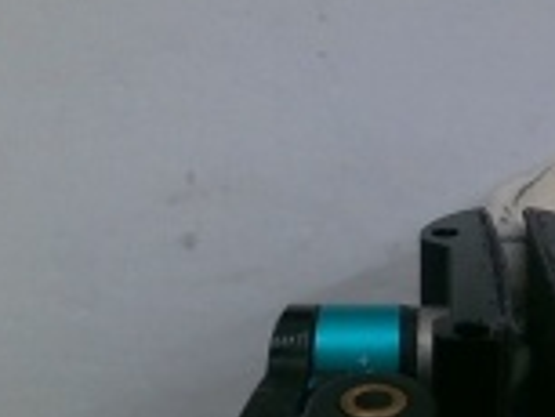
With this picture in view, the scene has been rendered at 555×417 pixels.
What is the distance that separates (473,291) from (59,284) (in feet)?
0.231

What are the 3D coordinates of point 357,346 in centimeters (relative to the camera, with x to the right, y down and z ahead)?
(0.9, 1.5, 8.3)

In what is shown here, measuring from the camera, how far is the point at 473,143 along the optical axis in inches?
5.63

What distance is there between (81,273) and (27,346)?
0.013 metres

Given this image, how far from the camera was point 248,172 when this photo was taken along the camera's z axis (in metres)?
0.140

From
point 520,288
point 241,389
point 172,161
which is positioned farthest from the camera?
point 172,161

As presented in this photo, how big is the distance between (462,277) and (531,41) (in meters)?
0.087

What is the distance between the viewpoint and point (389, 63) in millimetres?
153

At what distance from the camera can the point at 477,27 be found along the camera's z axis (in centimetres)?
15.9

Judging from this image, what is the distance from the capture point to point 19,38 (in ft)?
0.514

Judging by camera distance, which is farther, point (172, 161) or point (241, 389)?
point (172, 161)

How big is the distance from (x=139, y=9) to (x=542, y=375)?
0.361 feet

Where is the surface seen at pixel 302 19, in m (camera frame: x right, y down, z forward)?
(0.006, -0.037, 0.160)

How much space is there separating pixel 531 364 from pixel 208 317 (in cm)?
5.4

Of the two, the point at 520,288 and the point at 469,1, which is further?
the point at 469,1

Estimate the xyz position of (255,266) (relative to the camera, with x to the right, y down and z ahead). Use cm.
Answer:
(-0.3, 0.9, 13.0)

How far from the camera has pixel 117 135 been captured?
0.144m

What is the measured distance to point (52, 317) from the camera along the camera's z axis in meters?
0.126

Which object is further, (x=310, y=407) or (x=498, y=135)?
(x=498, y=135)

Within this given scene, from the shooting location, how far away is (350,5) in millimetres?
162

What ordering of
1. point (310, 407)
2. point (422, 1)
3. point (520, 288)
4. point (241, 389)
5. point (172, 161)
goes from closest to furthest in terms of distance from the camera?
point (310, 407)
point (520, 288)
point (241, 389)
point (172, 161)
point (422, 1)

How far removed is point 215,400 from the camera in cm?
11.8
